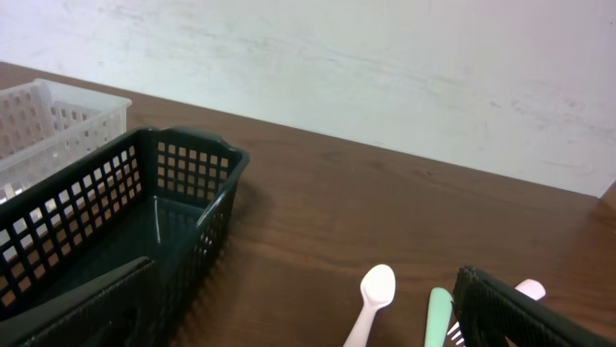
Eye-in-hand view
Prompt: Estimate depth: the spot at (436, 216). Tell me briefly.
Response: The camera is separated from the spot at (436, 216) by 448 millimeters.

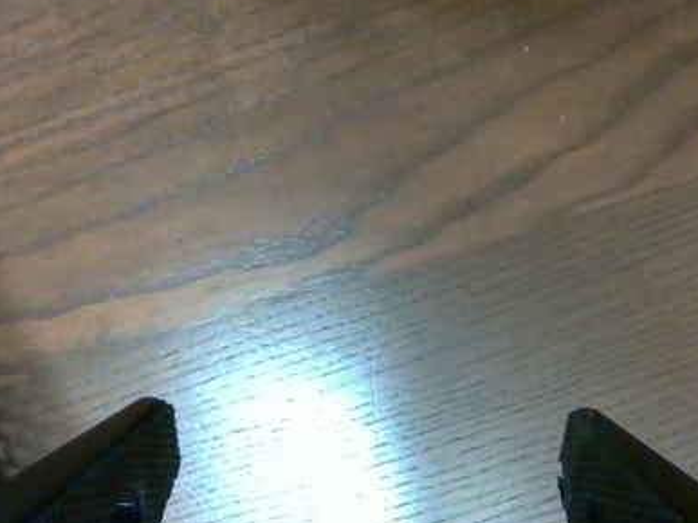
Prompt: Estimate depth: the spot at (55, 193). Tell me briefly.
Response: The camera is separated from the spot at (55, 193) by 214 millimeters.

